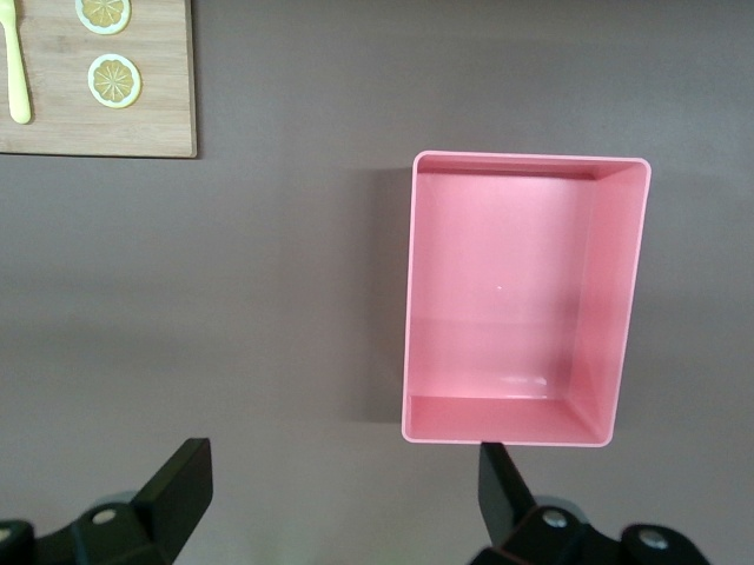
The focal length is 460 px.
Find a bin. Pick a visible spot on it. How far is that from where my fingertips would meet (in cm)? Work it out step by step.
Where the fingertips would meet: at (350, 450), depth ≈ 16.4 cm
Bin: at (517, 296), depth ≈ 58.4 cm
Ahead = object depth - fingertip depth = 58.4 - 16.4 = 42.0 cm
Right of the fingertips ≈ 18.7 cm
Down from the fingertips ≈ -4.5 cm
Total distance = sqrt(ahead^2 + right^2 + down^2) = sqrt(42.0^2 + 18.7^2 + (-4.5)^2) = 46.2 cm
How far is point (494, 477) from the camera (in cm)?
12.8
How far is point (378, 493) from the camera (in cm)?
64.3
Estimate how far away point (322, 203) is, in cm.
56.4
